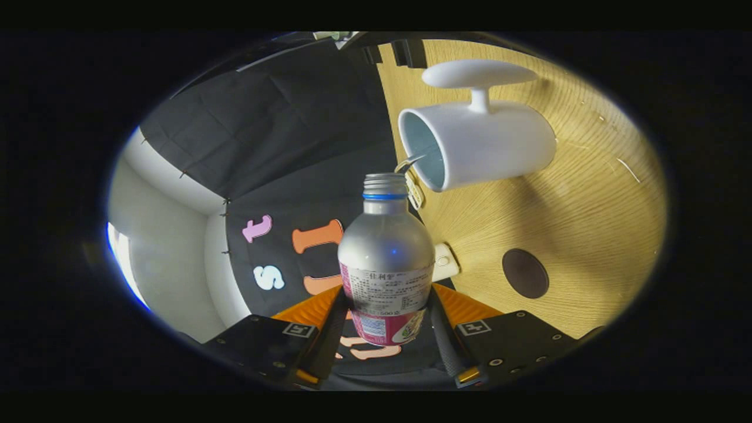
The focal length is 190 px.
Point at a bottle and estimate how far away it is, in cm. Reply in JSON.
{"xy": [385, 253], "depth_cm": 9.8}
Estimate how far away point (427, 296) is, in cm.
12.2
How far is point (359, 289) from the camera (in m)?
0.107
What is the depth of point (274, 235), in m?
1.020
